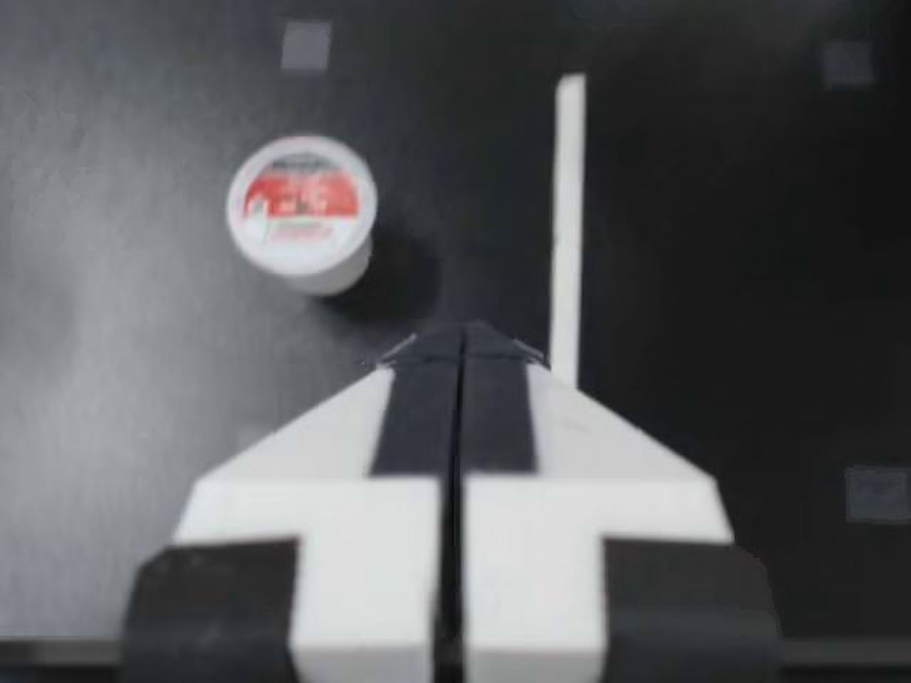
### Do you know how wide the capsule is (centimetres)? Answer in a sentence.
The width across the capsule works out to 5.1 cm.

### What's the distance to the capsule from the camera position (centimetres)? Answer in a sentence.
From the viewpoint of this photo, the capsule is 30.6 cm away.

